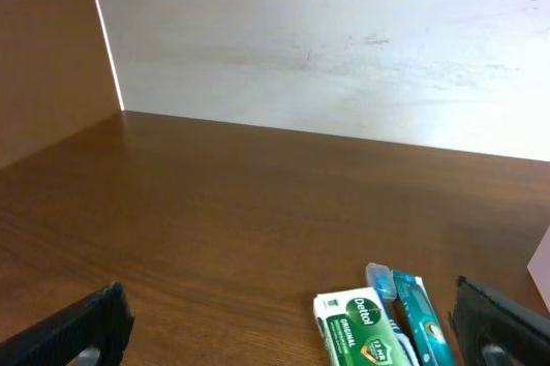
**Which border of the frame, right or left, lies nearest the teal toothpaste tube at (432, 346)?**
right

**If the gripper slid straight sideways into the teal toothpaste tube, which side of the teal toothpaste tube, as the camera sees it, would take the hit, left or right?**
left

